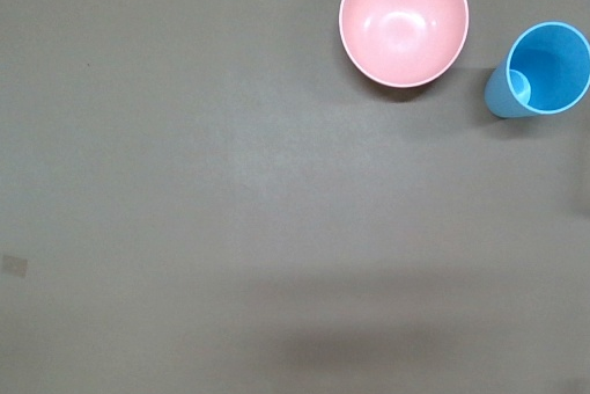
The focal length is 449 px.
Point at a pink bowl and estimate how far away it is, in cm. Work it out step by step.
Pixel: (403, 27)
Opposite edges: (341, 34), (466, 34)
Apparent size = 466 − 341 = 125 px
True size ≈ 13.3 cm
Distance from the camera = focal length × true size / apparent size = 449 × 13.3 / 125 = 47.8 cm
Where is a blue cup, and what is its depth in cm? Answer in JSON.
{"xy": [548, 71], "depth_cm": 47.8}
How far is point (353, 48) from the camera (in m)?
0.485
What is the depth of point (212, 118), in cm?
52.6
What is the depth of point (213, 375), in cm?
57.1
